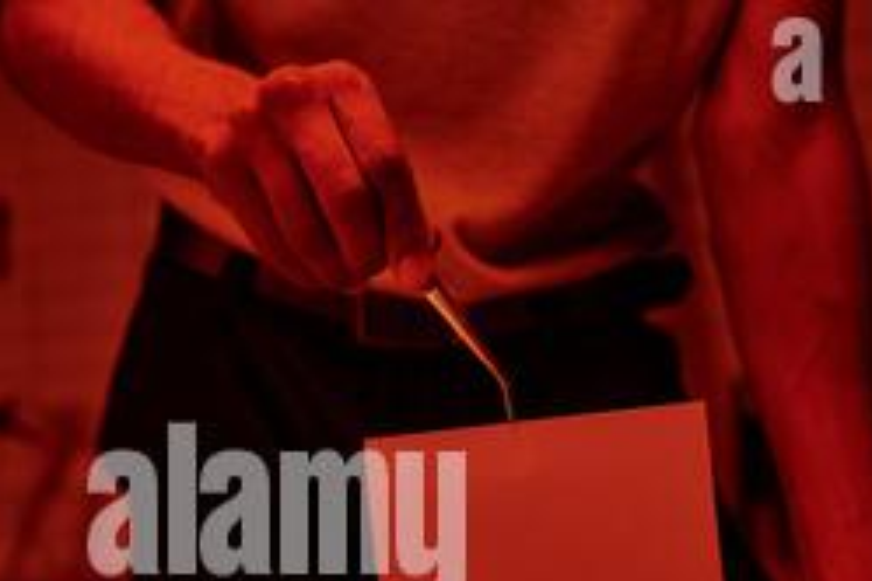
Measured from the camera, the metal tongs at pixel [471, 341] is 984 mm away.
